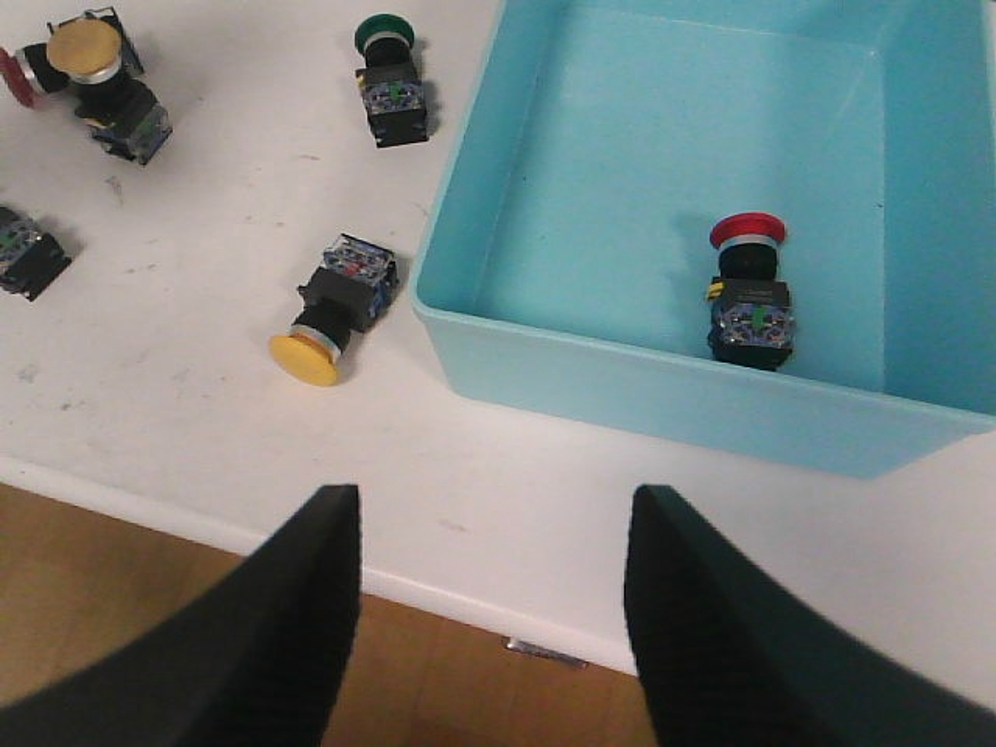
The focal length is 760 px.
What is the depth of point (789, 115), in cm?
48.3
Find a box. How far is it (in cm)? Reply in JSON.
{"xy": [631, 123], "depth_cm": 48.2}
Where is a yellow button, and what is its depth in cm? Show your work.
Location: (299, 354)
Edge pixels: (269, 341), (337, 375)
Size in the image = √((337 - 269)² + (375 - 341)²) = 76 px
Actual size ≈ 3.8 cm
Depth = focal length · actual size / size in the image = 760 · 3.8 / 76 = 38.0 cm
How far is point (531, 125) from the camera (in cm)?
48.2
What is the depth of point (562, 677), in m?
1.13
